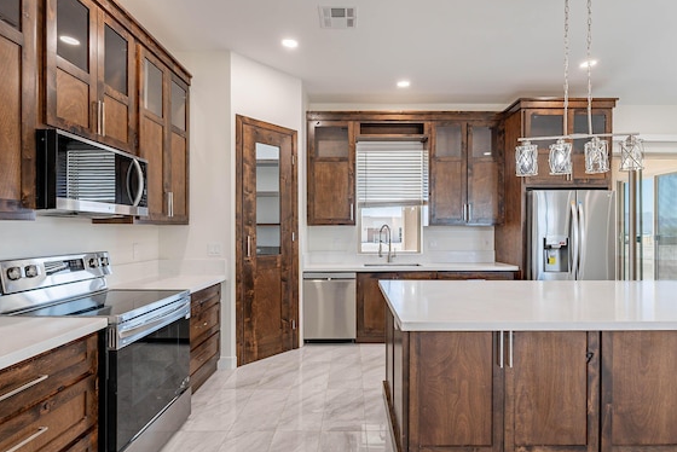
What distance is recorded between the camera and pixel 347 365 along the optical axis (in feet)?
12.1

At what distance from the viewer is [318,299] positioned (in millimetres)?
4329

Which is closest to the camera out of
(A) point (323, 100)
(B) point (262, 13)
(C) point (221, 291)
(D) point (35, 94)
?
(D) point (35, 94)

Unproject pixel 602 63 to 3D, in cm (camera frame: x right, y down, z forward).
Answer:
(253, -156, 371)

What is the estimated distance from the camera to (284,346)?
402 cm

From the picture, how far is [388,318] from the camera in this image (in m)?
2.79

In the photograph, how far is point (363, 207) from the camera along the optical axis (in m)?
4.97

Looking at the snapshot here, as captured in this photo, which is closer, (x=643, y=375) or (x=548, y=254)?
(x=643, y=375)

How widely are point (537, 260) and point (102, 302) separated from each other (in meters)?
3.91

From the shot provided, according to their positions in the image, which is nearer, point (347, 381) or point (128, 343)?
point (128, 343)

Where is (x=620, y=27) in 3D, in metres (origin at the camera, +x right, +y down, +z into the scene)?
(2.21, -1.56, 3.03)

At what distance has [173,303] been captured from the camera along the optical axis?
95.2 inches

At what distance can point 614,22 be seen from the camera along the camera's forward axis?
9.70 ft

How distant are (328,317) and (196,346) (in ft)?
5.33

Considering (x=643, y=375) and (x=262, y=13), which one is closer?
(x=643, y=375)

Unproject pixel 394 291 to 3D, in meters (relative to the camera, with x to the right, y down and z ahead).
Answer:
(0.36, 0.42, 2.53)

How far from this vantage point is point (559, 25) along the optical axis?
3.04m

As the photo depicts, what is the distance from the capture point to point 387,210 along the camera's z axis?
5.01 meters

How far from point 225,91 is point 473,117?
9.27ft

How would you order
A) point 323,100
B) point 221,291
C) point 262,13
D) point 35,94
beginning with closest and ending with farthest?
point 35,94 → point 262,13 → point 221,291 → point 323,100

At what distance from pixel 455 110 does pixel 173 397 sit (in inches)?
167

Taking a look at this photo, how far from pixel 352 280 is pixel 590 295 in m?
2.41

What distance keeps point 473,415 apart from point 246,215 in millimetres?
2556
